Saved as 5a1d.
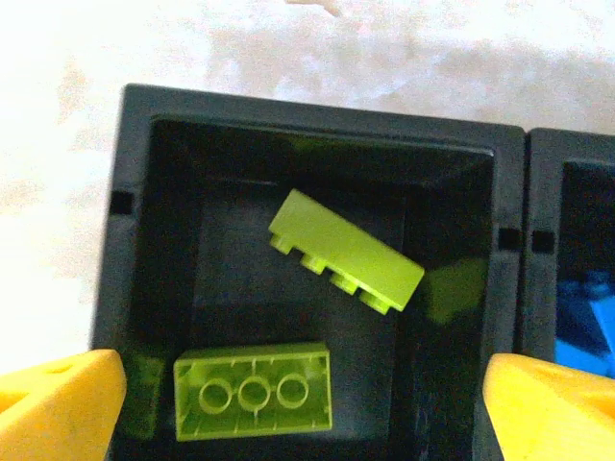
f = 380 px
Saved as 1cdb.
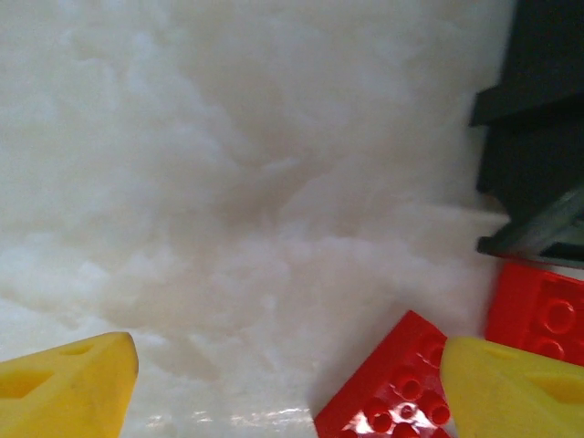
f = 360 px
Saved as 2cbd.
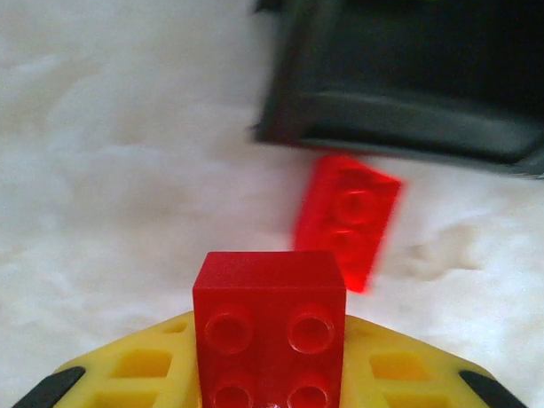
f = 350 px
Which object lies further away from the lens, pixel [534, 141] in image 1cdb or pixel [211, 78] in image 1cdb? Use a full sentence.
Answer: Of pixel [534, 141] in image 1cdb and pixel [211, 78] in image 1cdb, the more remote from the camera is pixel [211, 78] in image 1cdb.
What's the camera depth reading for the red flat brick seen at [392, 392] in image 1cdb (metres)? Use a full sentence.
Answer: Looking through the camera, the red flat brick seen at [392, 392] in image 1cdb is about 0.137 metres away.
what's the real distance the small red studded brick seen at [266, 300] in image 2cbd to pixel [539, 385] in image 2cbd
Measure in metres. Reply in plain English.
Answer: Straight-line distance, the small red studded brick seen at [266, 300] in image 2cbd to pixel [539, 385] in image 2cbd: 0.223 metres.
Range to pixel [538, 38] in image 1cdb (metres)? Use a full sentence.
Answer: In camera coordinates, pixel [538, 38] in image 1cdb has a depth of 0.125 metres.
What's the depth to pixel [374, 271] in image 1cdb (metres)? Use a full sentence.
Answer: The scene depth at pixel [374, 271] in image 1cdb is 0.151 metres.
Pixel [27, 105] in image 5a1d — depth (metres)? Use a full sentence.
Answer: The distance from the camera to pixel [27, 105] in image 5a1d is 0.184 metres.
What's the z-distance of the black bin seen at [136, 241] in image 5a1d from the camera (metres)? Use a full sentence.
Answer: Looking through the camera, the black bin seen at [136, 241] in image 5a1d is about 0.105 metres away.
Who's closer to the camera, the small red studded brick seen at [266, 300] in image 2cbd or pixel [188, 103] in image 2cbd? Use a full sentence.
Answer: For the small red studded brick seen at [266, 300] in image 2cbd versus pixel [188, 103] in image 2cbd, closer to the camera is the small red studded brick seen at [266, 300] in image 2cbd.
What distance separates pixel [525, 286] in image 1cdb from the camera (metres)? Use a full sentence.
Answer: From the lens, pixel [525, 286] in image 1cdb is about 0.141 metres away.
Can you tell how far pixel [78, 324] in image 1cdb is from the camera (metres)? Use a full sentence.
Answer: The z-distance from the camera to pixel [78, 324] in image 1cdb is 0.139 metres.
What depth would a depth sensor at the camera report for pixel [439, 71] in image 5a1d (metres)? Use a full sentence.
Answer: Measured from the camera, pixel [439, 71] in image 5a1d is 0.195 metres away.
